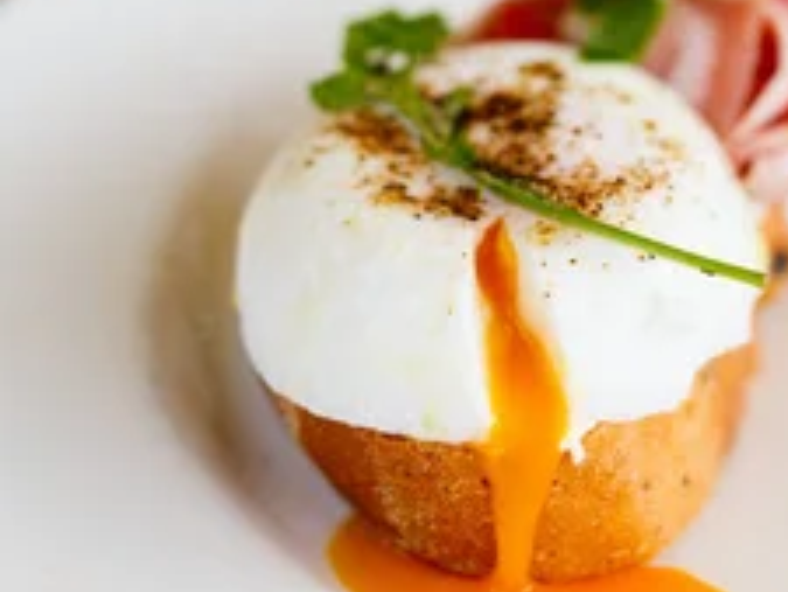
Question: How far away from the viewer does the toasted bread slice @ (x=579, y=502) sit? Reply in plain English.
Answer: The toasted bread slice @ (x=579, y=502) appears at a camera distance of 43 centimetres.

